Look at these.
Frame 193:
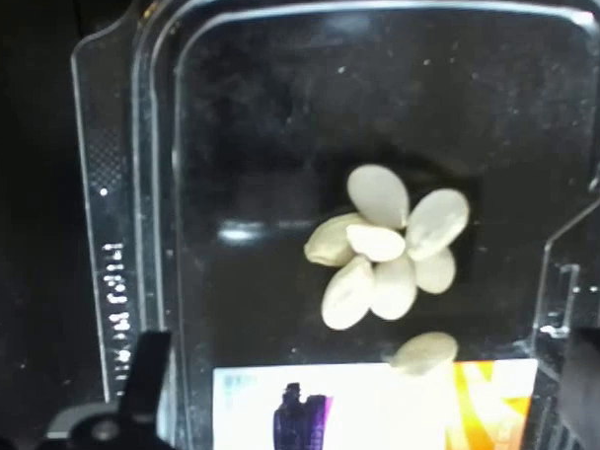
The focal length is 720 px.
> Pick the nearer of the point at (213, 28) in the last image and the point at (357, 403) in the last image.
The point at (213, 28) in the last image.
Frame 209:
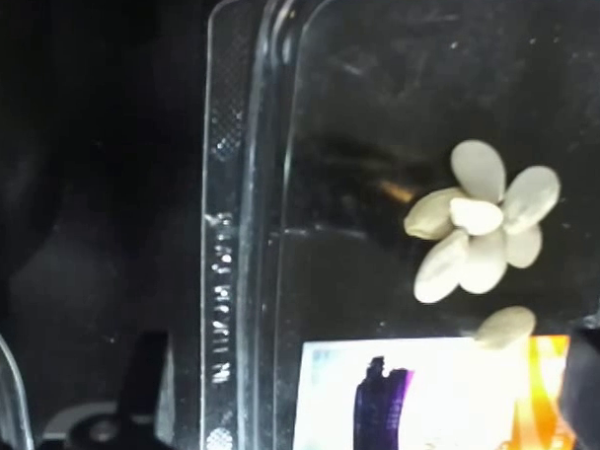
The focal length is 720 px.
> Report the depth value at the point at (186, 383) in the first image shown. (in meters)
About 0.197 metres.
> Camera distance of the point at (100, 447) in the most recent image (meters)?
About 0.106 metres.
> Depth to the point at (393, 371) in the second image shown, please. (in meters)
About 0.210 metres.
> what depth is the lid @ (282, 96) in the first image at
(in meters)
About 0.176 metres.
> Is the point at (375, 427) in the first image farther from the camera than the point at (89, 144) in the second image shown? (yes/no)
Yes.
